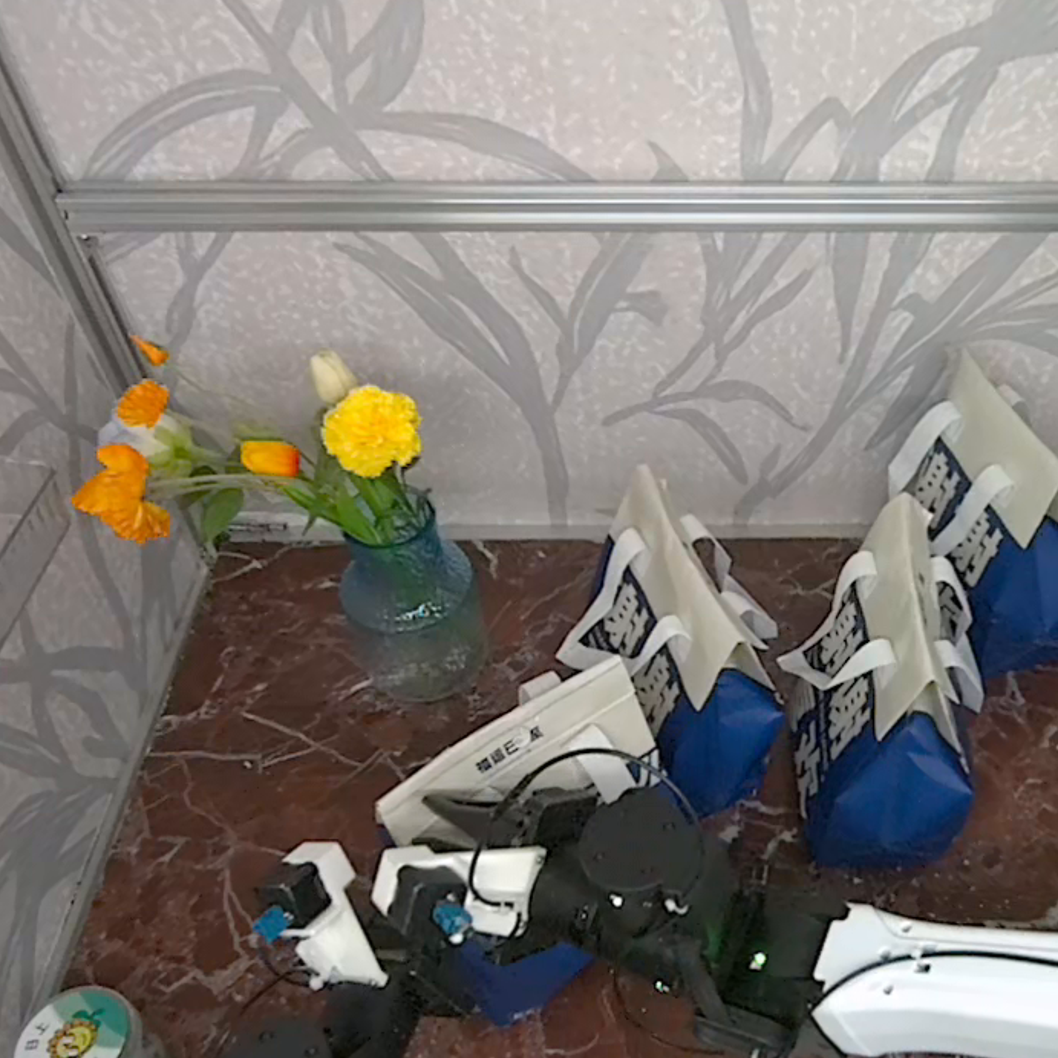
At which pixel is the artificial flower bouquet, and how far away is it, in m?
(150, 458), 0.929 m
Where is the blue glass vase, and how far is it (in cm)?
(412, 619), 101.0 cm
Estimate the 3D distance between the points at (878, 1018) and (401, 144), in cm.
78.5
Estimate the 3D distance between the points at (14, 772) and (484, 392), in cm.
54.2
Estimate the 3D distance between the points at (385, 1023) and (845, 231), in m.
0.752
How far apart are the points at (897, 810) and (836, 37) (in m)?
0.612
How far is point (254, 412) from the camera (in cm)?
114.8
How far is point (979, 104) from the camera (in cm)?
92.2
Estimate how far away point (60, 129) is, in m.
0.920
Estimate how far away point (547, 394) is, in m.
1.140
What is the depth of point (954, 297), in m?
1.066
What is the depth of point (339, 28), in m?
0.872
